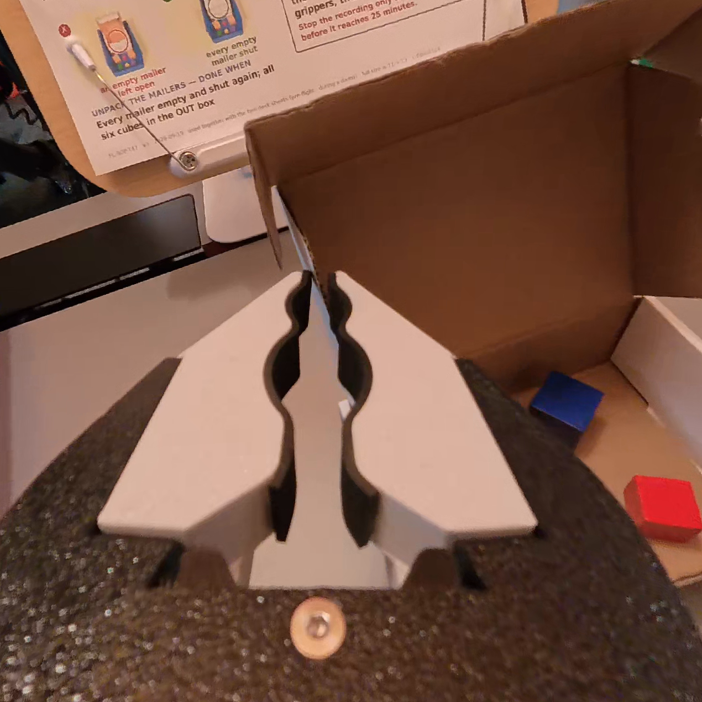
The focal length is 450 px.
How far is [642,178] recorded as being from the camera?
0.603ft

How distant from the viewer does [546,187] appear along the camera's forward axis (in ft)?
0.597

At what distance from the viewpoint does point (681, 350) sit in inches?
8.26

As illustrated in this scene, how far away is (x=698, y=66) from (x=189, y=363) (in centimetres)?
18.9

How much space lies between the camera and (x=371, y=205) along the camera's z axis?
0.552 feet

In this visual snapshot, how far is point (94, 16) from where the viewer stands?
0.238 metres

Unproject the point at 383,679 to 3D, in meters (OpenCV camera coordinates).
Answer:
(0.003, 0.034, 0.049)

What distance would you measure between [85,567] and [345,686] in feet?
0.120

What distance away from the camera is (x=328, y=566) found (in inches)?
8.76

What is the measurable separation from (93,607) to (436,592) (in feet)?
0.140

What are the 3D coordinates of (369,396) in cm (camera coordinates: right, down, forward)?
(0.3, 0.8, 8.8)

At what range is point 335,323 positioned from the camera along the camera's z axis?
131 mm

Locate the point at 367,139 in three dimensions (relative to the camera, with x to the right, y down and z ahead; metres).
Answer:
(0.005, -0.072, 0.146)

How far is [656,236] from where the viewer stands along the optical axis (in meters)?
0.191

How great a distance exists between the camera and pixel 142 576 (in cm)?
5.9
